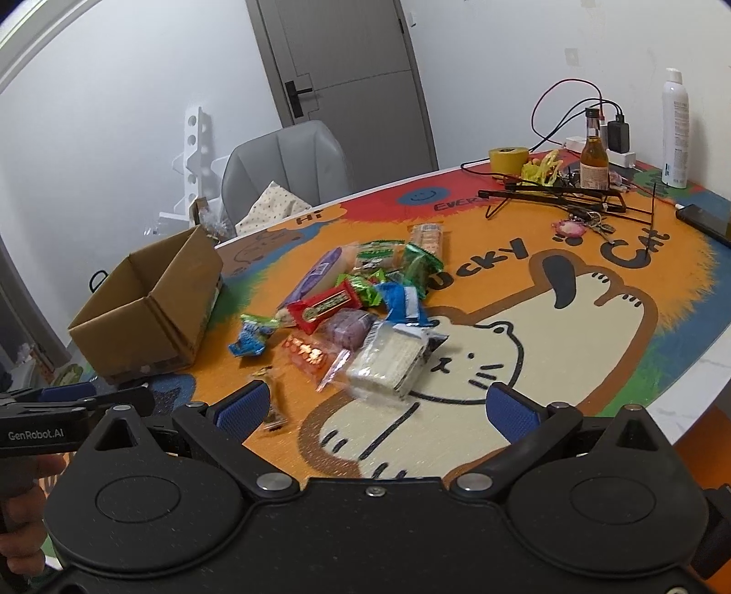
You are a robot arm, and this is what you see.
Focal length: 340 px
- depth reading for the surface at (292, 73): 64.4 inches
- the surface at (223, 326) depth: 15.7 inches
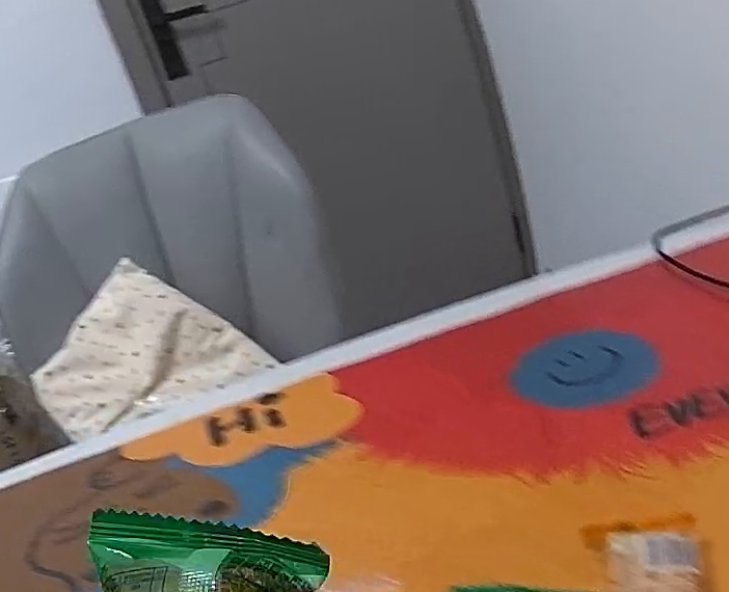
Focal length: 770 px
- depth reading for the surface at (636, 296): 21.2 inches
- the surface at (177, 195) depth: 42.3 inches
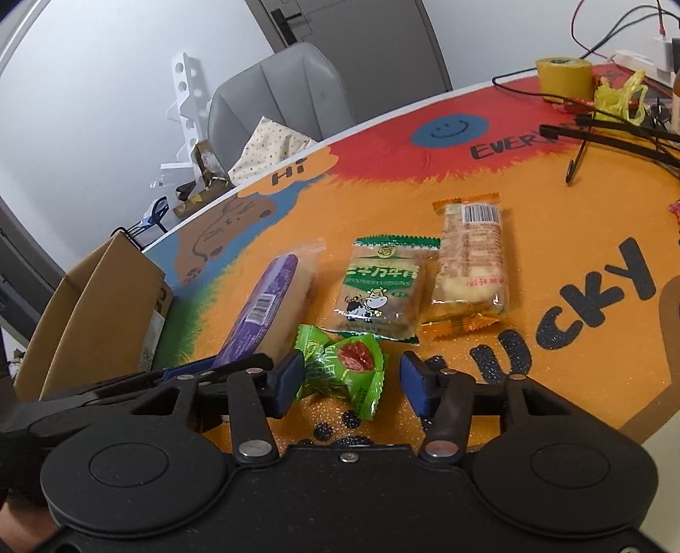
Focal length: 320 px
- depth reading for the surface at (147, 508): 1.3 inches
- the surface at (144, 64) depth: 48.6 inches
